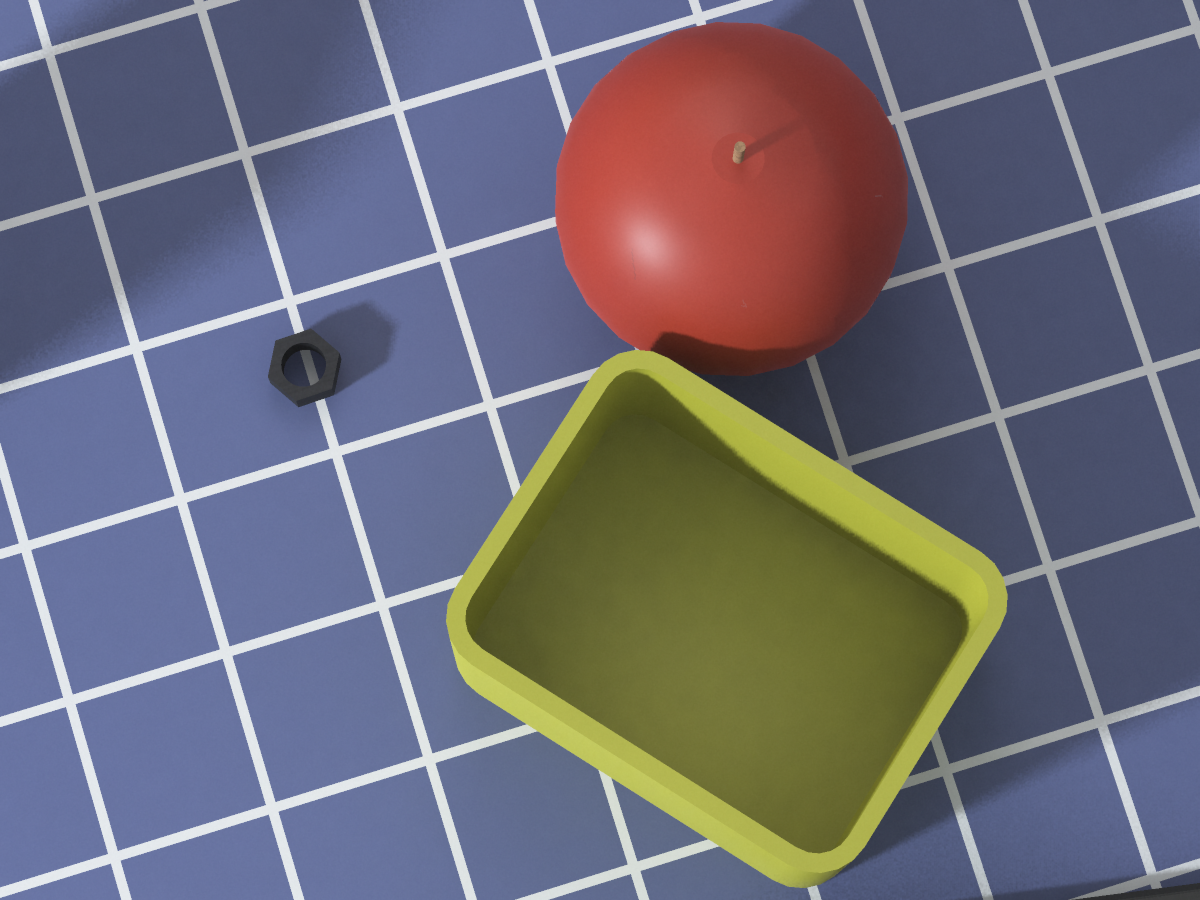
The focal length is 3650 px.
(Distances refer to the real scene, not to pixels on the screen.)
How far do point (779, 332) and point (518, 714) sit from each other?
0.372 feet

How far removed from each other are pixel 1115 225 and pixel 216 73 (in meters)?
0.228

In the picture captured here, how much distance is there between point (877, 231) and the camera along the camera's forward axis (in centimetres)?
84.7

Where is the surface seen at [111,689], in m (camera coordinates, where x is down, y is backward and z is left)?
(0.058, -0.888, 0.119)

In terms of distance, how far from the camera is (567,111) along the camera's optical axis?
91.4 cm

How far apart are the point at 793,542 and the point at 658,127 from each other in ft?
0.382

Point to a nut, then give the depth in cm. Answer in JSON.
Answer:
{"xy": [297, 345], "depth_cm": 89.7}

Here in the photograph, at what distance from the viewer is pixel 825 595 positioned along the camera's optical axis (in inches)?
35.05

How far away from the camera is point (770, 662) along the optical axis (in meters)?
0.887

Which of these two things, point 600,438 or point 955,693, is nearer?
point 955,693

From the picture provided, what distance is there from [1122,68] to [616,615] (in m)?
0.189

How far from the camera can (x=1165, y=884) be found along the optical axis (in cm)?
88.2

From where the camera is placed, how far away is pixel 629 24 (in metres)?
0.918

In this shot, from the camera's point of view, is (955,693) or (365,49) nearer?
(955,693)

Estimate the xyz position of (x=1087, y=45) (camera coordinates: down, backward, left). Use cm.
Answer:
(-10.2, -91.8, -12.3)

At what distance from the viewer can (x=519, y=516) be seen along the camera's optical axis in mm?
835

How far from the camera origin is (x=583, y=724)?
0.827 meters
